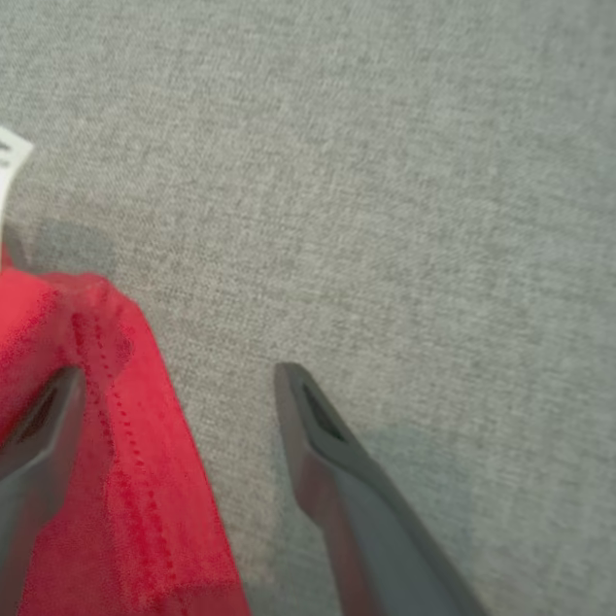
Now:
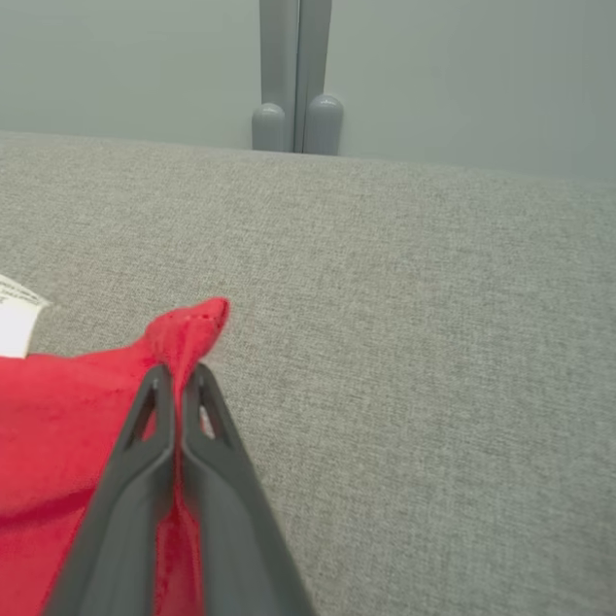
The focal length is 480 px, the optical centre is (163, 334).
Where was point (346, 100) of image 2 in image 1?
out of view
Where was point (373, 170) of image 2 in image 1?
out of view
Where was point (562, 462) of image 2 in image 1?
out of view
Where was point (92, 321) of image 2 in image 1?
[143, 145]
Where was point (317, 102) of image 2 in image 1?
out of view
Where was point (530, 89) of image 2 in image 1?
out of view
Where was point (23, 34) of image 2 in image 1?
out of view
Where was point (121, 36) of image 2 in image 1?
out of view
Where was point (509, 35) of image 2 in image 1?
out of view
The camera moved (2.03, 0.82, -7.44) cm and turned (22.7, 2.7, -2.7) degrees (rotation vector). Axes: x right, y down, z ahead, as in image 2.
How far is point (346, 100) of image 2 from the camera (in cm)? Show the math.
Match in image 1: out of view, so can't triangulate
Depth by eye: about 50.4 cm
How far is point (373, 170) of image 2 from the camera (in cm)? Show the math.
Match in image 1: out of view, so can't triangulate
Depth by eye: about 25.2 cm
